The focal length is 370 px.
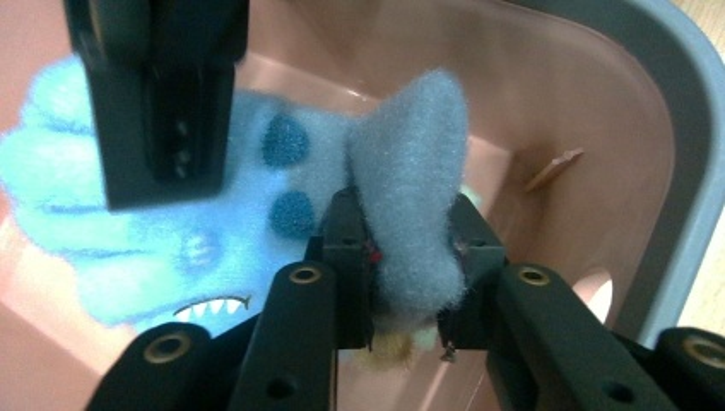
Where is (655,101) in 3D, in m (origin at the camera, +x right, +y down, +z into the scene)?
(0.067, -0.024, 0.084)

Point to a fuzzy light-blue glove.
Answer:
(103,213)

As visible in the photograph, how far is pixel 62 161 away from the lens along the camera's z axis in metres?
0.077

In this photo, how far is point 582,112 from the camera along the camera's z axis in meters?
0.110

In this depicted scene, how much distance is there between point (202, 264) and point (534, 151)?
12.5 centimetres

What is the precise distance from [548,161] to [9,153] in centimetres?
16.0

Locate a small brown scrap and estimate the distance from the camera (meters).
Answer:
(554, 168), 0.135 meters

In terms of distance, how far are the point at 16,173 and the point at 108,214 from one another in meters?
0.018

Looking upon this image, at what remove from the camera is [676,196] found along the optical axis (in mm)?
75

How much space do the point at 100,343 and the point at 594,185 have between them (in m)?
0.217

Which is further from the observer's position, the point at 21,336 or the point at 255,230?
the point at 21,336

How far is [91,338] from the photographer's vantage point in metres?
0.176

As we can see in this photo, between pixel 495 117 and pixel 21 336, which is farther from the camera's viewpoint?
pixel 21 336

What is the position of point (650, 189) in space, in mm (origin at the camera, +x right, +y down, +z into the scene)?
(66, -4, 84)

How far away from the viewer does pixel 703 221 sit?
0.228 feet

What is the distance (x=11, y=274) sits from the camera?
0.192 meters

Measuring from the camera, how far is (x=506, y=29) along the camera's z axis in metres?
0.102

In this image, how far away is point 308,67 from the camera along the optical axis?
18.6cm

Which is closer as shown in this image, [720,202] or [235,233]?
[720,202]
